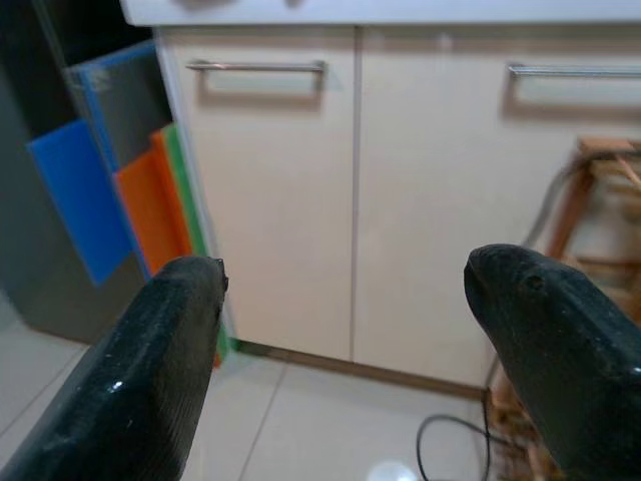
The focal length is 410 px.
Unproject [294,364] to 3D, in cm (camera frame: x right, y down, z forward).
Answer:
(-6.0, 32.0, 98.2)

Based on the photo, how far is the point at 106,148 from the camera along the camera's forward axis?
23.75 inches

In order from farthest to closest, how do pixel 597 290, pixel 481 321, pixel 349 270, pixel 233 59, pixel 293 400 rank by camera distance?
pixel 293 400
pixel 349 270
pixel 233 59
pixel 481 321
pixel 597 290

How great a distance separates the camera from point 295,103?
59.8 centimetres

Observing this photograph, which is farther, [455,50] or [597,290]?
[455,50]

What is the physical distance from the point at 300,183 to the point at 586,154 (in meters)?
0.404

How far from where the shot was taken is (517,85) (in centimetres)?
49.8

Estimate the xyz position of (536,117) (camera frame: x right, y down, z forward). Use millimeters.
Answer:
(276, -147, 510)

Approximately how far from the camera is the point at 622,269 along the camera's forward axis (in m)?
0.554

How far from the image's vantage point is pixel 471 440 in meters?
0.852

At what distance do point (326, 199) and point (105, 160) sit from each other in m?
0.348

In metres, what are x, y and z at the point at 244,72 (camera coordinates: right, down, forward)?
(-0.109, -0.235, 0.590)

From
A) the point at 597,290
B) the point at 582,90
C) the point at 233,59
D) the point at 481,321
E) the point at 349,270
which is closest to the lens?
the point at 597,290

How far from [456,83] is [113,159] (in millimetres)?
508

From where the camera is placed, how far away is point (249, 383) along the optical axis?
0.935 m

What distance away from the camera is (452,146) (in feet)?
1.850

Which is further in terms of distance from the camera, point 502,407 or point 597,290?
point 502,407

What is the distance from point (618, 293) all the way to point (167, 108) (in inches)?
29.51

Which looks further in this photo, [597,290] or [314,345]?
[314,345]

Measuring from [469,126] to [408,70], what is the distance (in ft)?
0.366

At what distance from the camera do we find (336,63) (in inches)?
21.66

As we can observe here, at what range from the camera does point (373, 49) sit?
1.725 feet

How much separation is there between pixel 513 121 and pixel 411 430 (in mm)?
667
